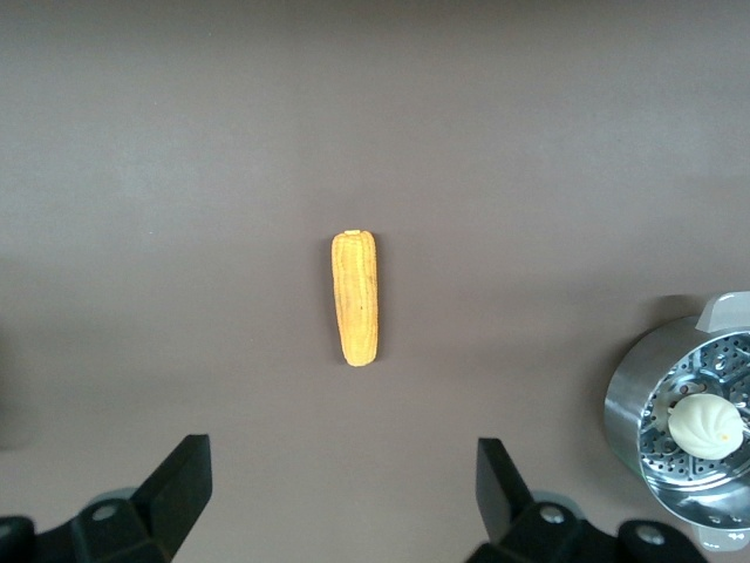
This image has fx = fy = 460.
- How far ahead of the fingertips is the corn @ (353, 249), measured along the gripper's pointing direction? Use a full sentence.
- Along where the gripper points, the separation between its tips and the corn @ (353, 249) is 34 cm.
